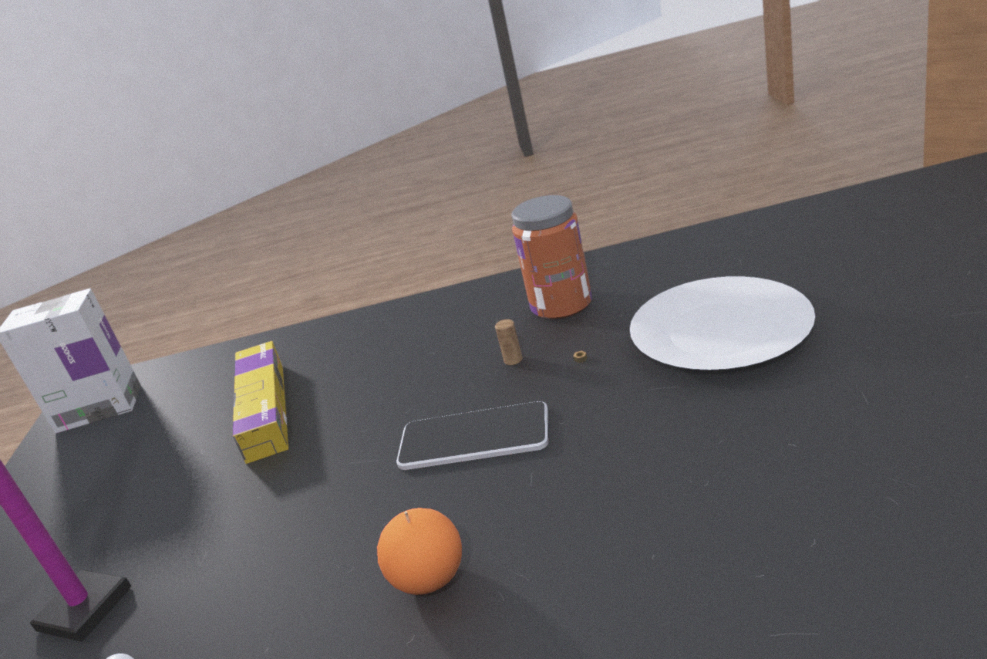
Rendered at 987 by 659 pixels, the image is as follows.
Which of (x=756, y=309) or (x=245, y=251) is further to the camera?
(x=245, y=251)

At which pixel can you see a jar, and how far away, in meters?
(551, 256), 0.955 meters

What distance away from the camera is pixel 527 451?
78.9 centimetres

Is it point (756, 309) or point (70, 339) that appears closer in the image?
point (756, 309)

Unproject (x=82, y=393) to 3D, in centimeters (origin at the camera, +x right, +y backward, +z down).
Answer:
(-51.1, -102.0, 7.9)

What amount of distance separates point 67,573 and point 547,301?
0.570m

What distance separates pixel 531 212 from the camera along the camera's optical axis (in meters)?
0.957

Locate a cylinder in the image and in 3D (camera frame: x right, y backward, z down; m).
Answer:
[508,342], at (0.017, -0.918, 0.014)

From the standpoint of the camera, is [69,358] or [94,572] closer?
[94,572]

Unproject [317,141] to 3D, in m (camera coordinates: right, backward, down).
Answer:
(-0.923, -4.296, -0.984)

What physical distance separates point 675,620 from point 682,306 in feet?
1.440

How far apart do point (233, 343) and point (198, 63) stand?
3.112 meters

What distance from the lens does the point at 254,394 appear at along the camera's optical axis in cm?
92.8

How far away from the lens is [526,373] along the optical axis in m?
0.914

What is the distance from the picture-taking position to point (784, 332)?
851mm

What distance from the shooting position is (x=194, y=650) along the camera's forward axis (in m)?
0.665

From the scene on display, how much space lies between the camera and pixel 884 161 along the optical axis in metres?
2.802

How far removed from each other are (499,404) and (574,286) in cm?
19.2

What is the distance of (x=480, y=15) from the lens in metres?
4.763
